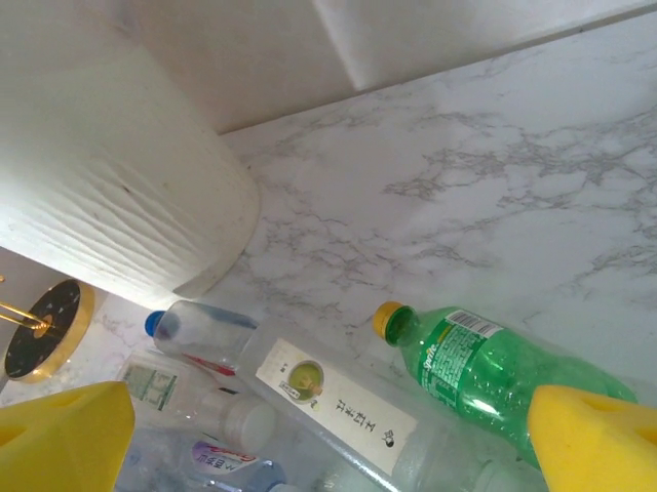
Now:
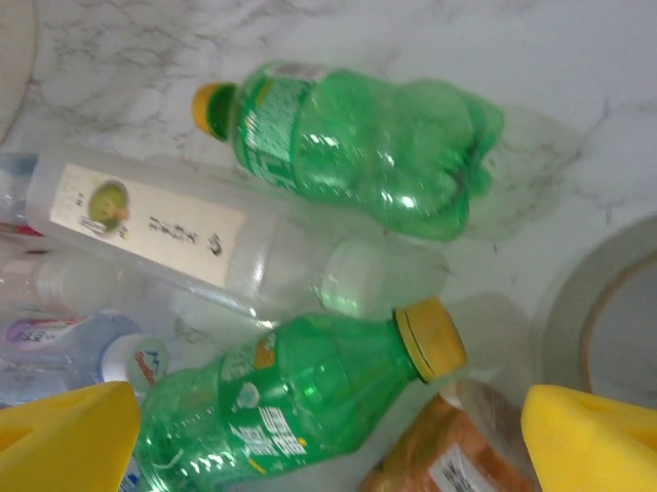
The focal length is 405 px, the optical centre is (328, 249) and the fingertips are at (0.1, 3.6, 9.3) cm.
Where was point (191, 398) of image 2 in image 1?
out of view
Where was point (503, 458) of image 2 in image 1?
out of view
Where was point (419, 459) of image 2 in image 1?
out of view
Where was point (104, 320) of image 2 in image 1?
[266, 464]
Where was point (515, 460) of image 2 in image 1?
out of view
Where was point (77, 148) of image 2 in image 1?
[290, 328]
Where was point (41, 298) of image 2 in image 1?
[226, 432]
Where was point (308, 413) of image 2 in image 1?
out of view
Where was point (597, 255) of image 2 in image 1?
out of view
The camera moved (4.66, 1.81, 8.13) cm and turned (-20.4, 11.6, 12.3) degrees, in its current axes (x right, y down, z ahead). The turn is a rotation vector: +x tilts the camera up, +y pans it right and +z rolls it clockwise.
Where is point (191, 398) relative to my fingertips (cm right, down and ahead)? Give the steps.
Same point in image 1: out of view, so can't triangulate
Estimated depth ~ 16.9 cm
Right of the camera = (x - centre x) * depth / focal length = (191 - 328) * 16.9 / 405 = -5.7 cm
Down from the camera = (y - centre y) * depth / focal length = (398 - 249) * 16.9 / 405 = 6.2 cm
From the fingertips = (right, down, depth) - fingertips = (-5.7, 6.2, 16.9) - (0.1, 3.6, 9.3) = (-5.8, 2.6, 7.6) cm
Would the fingertips close on that exact spot? no
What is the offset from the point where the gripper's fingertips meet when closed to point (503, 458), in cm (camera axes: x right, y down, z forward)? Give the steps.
Same point in image 1: out of view, so can't triangulate
Estimated depth ~ 12.1 cm
Right of the camera = (x - centre x) * depth / focal length = (503 - 328) * 12.1 / 405 = 5.2 cm
Down from the camera = (y - centre y) * depth / focal length = (458 - 249) * 12.1 / 405 = 6.2 cm
From the fingertips = (right, down, depth) - fingertips = (5.2, 6.2, 12.1) - (0.1, 3.6, 9.3) = (5.1, 2.6, 2.8) cm
Would the fingertips close on that exact spot? no
